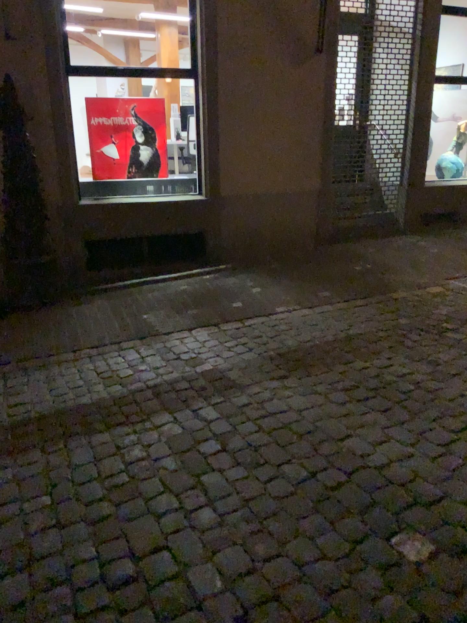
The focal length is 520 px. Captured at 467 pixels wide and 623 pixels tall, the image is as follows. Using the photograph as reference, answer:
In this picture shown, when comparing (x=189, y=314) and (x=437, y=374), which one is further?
(x=189, y=314)

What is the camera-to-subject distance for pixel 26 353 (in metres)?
4.26

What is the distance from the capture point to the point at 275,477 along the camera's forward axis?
236cm

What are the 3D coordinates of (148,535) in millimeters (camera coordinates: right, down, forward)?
(-332, 910, 2037)

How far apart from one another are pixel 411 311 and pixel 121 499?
310cm

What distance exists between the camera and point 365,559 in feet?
6.01

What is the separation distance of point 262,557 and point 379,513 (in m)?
0.51

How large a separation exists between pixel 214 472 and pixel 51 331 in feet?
9.18

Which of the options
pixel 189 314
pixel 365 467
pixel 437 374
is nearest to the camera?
pixel 365 467

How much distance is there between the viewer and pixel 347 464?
2393mm

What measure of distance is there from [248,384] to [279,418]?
0.52 meters

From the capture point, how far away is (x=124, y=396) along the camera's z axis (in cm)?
335

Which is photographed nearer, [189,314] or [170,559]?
[170,559]

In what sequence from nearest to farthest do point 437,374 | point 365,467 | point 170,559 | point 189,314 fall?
point 170,559
point 365,467
point 437,374
point 189,314

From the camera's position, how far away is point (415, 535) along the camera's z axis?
75.6 inches

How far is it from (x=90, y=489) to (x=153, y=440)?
470 millimetres

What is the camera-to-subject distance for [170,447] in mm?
2680

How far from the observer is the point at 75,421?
3.07 meters

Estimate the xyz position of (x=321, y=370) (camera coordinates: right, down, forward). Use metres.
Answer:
(0.60, 0.44, 3.50)

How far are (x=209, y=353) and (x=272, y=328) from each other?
0.69 m

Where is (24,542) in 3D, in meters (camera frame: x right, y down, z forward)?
(-0.84, 0.95, 2.07)

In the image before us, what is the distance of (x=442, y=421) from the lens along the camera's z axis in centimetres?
267
